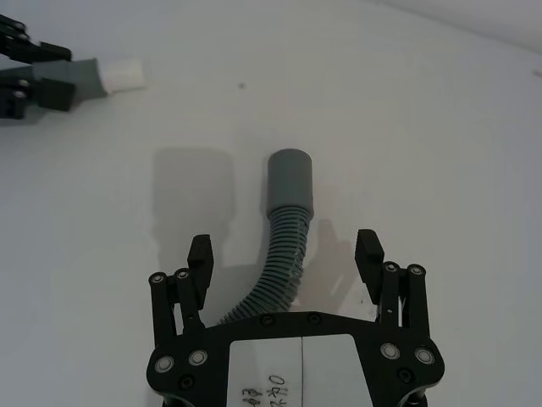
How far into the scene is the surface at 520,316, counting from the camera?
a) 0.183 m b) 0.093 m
a) 0.183 m
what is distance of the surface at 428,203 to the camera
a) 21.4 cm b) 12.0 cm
a) 21.4 cm
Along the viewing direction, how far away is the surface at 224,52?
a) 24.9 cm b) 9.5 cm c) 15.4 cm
a) 24.9 cm
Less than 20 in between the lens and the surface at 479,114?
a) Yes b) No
a) Yes
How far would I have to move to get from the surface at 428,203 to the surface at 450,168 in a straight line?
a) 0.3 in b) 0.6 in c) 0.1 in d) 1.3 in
d) 1.3 in
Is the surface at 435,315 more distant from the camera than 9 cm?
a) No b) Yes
b) Yes
